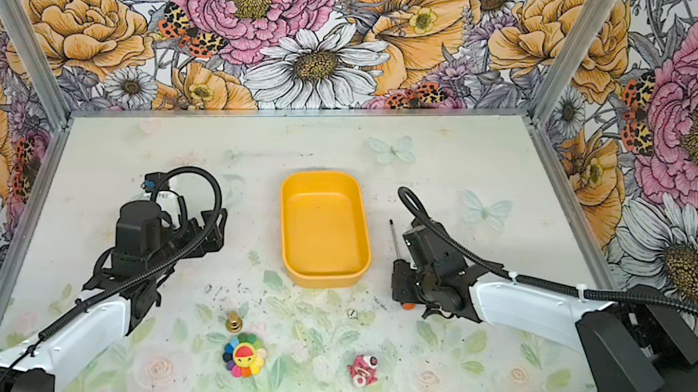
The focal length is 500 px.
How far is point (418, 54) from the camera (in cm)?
115.2
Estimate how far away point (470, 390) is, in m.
0.833
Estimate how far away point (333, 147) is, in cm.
117.4
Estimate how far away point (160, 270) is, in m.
0.732
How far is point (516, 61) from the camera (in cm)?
117.5
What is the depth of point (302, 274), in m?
0.894
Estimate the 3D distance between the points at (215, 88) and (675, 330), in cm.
98.3
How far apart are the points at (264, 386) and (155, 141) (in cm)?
61.1
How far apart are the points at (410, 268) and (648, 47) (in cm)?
60.0
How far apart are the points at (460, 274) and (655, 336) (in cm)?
22.9
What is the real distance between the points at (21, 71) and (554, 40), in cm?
119.1
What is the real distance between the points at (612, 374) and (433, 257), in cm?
29.7
